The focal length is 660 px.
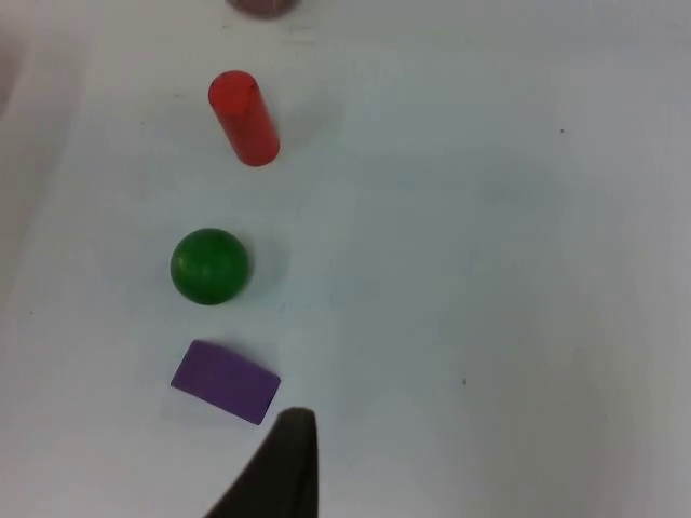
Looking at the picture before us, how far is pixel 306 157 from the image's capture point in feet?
1.397

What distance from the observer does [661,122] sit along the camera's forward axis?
40.9 centimetres

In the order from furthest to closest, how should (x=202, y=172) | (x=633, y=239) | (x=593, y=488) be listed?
(x=202, y=172), (x=633, y=239), (x=593, y=488)

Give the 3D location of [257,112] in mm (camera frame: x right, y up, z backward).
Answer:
(-50, 96, -382)

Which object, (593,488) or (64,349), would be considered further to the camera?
(64,349)

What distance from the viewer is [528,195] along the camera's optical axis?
40.1cm

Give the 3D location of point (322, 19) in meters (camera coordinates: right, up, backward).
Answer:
(-0.015, 0.181, -0.464)

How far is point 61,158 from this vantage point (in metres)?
0.443

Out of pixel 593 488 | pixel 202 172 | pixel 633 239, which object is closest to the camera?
pixel 593 488

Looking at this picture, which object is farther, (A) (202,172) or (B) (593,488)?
(A) (202,172)

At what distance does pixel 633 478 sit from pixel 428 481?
0.104 metres

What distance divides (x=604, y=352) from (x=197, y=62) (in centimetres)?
32.6

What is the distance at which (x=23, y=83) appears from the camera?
1.536 feet

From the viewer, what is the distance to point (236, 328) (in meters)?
0.390

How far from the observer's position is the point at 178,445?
36.9cm

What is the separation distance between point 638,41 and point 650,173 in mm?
97

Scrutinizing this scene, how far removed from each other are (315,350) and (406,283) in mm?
67

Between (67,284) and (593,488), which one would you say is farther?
(67,284)

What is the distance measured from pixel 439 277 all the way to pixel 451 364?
0.052m

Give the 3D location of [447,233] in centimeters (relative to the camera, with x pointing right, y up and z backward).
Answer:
(6.2, 2.7, -39.8)

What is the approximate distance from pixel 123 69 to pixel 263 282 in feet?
0.636

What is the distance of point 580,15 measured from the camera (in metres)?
0.443

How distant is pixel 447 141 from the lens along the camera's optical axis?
42.0 centimetres
